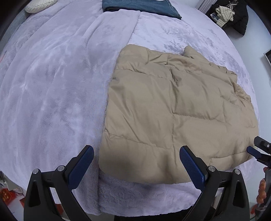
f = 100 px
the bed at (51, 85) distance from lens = 18.9 centimeters.
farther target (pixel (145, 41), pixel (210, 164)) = Pixel (145, 41).
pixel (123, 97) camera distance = 19.1 centimeters.
